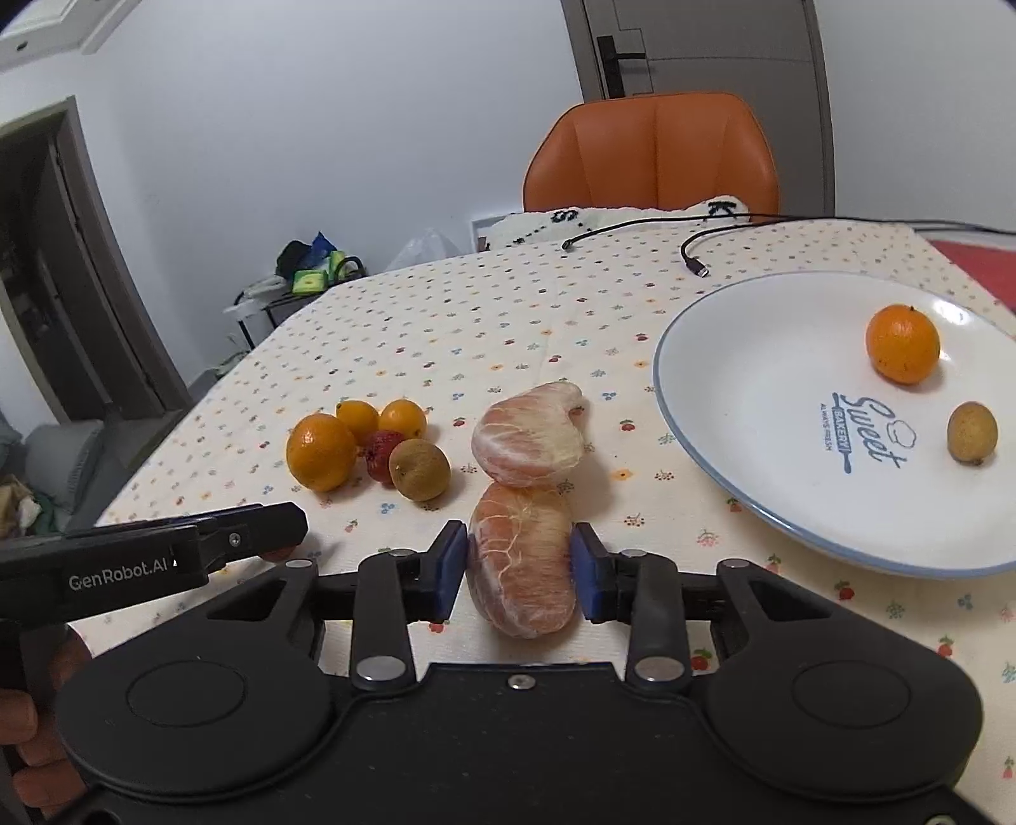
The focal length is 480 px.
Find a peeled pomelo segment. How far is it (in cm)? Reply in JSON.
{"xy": [527, 442], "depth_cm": 15.1}
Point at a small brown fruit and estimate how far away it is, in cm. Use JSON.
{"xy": [421, 471], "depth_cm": 19.6}
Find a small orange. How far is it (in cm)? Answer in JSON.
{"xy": [319, 448], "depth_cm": 21.1}
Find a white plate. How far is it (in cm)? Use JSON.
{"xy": [760, 368], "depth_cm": 21.6}
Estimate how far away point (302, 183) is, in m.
1.644
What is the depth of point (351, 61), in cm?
131.3
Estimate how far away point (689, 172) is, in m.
0.723
